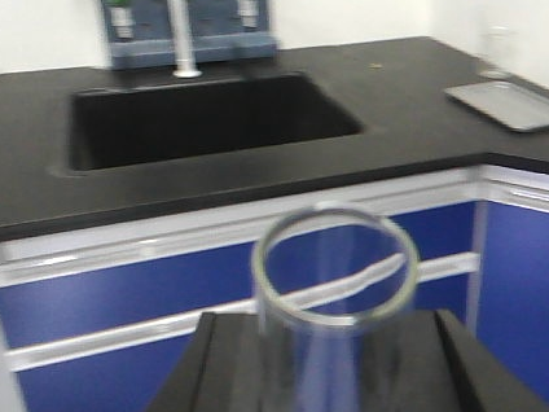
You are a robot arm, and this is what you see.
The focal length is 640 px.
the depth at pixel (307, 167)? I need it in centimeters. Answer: I'd estimate 98.9 centimeters.
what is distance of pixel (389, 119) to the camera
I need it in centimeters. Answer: Roughly 116.4 centimeters from the viewpoint.
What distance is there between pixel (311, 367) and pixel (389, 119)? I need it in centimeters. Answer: I'd say 110.9 centimeters.
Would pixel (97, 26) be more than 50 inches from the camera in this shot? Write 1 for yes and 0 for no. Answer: 1
